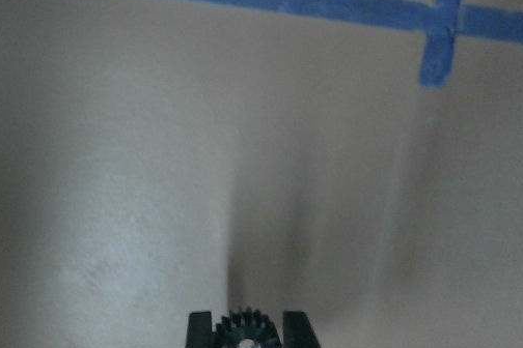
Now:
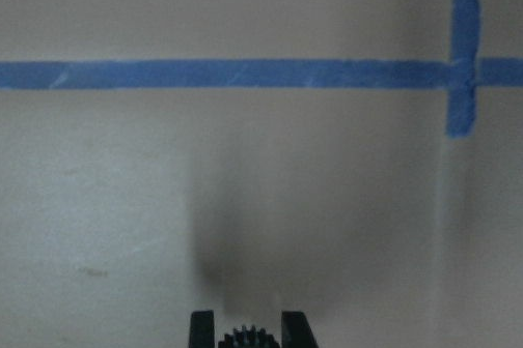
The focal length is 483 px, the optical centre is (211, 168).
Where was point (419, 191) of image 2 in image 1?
[381, 137]
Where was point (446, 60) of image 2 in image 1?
[430, 2]
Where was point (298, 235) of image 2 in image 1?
[249, 166]
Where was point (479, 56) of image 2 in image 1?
[465, 2]
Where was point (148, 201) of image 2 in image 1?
[104, 108]
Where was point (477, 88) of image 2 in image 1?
[458, 37]
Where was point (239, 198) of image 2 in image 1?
[195, 118]
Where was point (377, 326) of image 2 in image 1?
[317, 273]
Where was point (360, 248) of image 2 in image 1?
[311, 188]
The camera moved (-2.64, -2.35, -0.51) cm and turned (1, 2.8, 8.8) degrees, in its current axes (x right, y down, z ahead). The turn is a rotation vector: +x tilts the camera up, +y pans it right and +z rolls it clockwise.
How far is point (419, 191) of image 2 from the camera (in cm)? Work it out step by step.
In image 1: (381, 137)
Lens distortion: small
Without the rotation = (381, 137) rotated by (-1, -2.8, -8.8) degrees = (349, 122)
Disparity in x = 349 - 419 = -70 px
Pixels from centre = 349 - 211 = 138 px
Depth = (focal length · move right - pixels from centre · move ahead) / disparity = (483 · (-2.64) - 138 · (-0.51)) / (-70) = (-1275.12 - (-70.38)) / (-70) = -1204.74 / (-70) = 17.2 cm
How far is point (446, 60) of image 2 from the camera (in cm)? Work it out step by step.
In image 1: (430, 2)
Lens distortion: small
Without the rotation = (430, 2) rotated by (-1, -2.8, -8.8) degrees = (375, -14)
Disparity in y = -14 - 60 = -74 px
Pixels from centre = -14 - 168 = -182 px
Depth = (focal length · move down - pixels from centre · move ahead) / disparity = (483 · (-2.35) - (-182) · (-0.51)) / (-74) = (-1135.05 - 92.82) / (-74) = -1227.87 / (-74) = 16.6 cm
